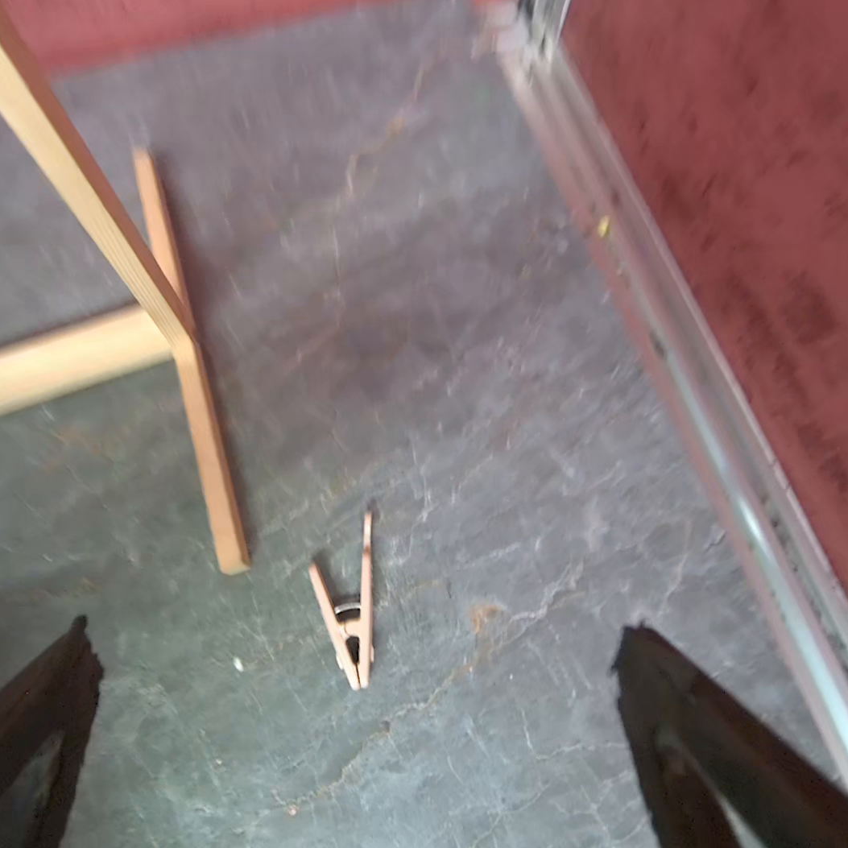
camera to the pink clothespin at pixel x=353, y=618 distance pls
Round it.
About 29 centimetres.
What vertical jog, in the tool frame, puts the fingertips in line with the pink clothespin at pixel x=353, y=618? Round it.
Down: 16 centimetres.
